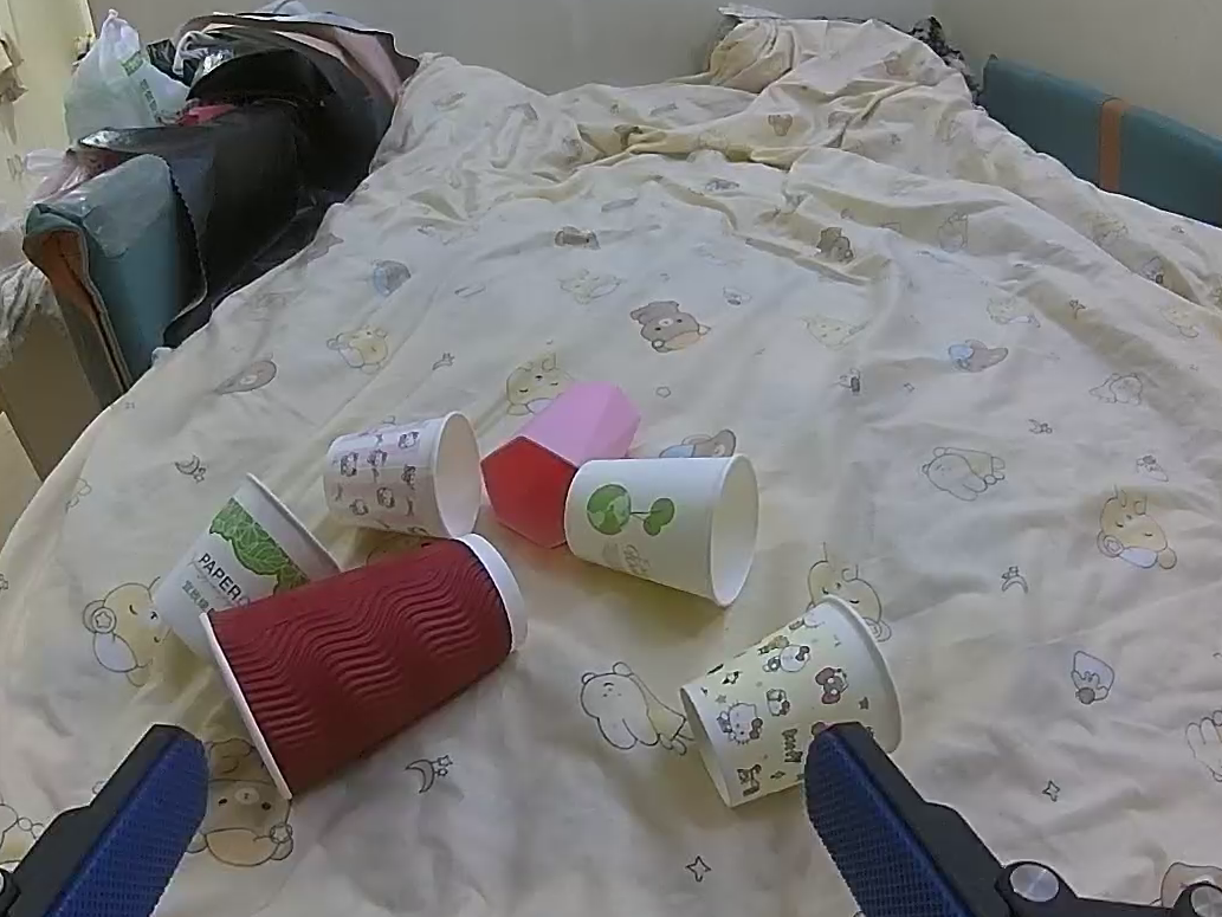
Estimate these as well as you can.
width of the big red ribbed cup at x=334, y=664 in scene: 7.0 centimeters.
